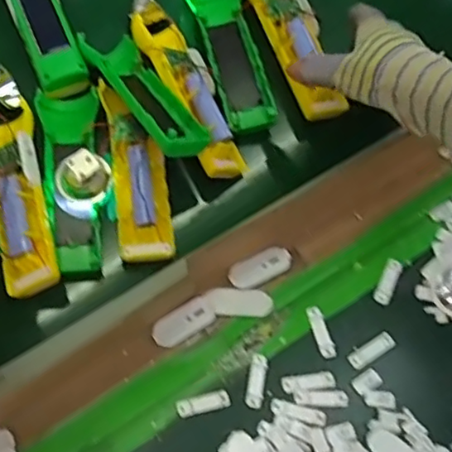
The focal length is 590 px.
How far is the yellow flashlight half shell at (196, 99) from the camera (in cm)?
50.7
